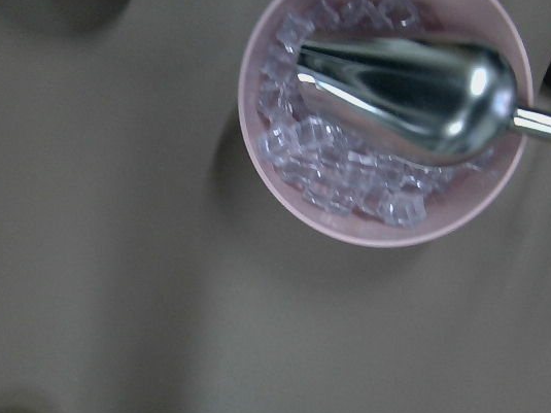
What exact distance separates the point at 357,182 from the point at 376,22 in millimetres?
119

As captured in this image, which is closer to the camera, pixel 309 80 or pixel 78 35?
pixel 309 80

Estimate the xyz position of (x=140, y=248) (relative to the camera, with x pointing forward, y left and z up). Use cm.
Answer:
(41.5, 11.7, -3.7)

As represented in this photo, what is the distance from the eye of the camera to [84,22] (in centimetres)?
40.8

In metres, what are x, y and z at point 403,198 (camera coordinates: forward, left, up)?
(0.367, -0.099, 0.006)

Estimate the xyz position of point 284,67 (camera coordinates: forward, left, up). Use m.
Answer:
(0.353, -0.007, 0.102)

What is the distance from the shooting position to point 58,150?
409mm

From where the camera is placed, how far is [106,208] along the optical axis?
0.412 meters

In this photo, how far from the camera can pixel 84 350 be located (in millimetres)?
414

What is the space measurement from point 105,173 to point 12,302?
0.136 m

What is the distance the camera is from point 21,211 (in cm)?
40.9

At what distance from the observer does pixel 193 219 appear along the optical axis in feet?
1.365

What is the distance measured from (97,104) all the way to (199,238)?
5.62 inches

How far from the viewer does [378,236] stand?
0.367 metres

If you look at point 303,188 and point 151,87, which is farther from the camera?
point 151,87

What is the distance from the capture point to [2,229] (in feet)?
1.341

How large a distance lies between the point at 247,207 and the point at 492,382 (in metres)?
0.277

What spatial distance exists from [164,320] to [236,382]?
0.084 meters

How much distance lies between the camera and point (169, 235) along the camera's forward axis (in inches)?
16.35

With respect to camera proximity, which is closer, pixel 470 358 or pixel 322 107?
pixel 322 107

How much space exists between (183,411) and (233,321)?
9.1 cm
